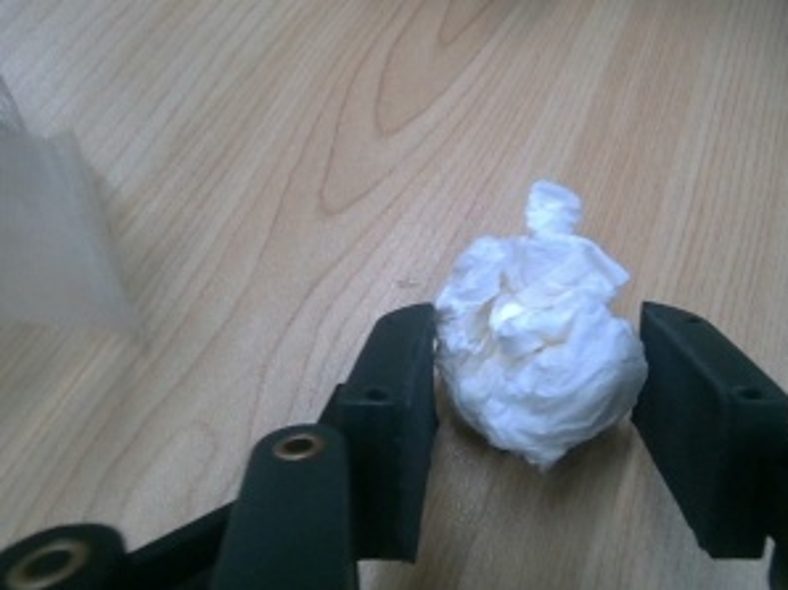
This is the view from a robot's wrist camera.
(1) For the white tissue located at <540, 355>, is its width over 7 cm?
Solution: nope
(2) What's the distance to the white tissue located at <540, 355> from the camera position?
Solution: approx. 0.083 m
